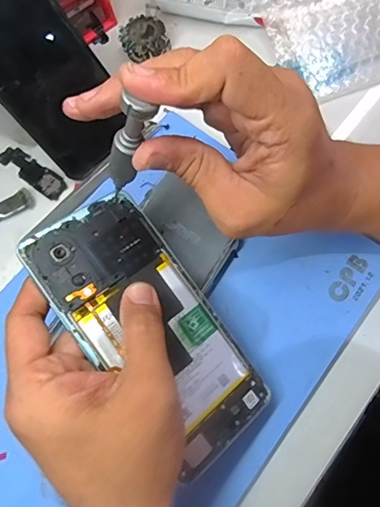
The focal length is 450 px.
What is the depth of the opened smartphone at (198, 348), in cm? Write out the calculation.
Edges: (67, 215), (231, 444)
True size across the line of sight ≈ 16.9 cm
Apparent size = sqrt((231 - 67)^2 + (444 - 215)^2) = 282 px
Depth = focal length * true size / apparent size = 450 * 16.9 / 282 = 27.0 cm
